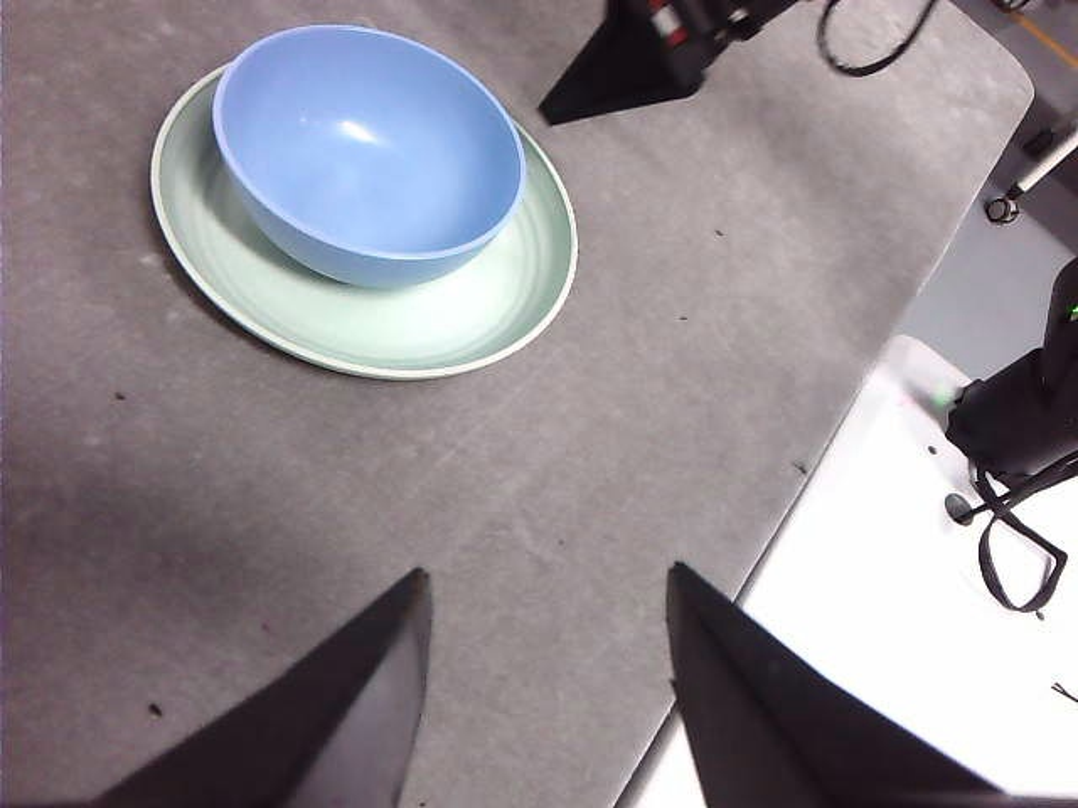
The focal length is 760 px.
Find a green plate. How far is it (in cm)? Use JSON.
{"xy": [455, 324], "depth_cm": 37.9}
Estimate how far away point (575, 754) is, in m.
0.309
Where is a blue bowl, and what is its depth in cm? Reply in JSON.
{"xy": [376, 160], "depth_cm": 40.2}
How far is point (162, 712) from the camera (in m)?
0.264
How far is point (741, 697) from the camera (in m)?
0.085
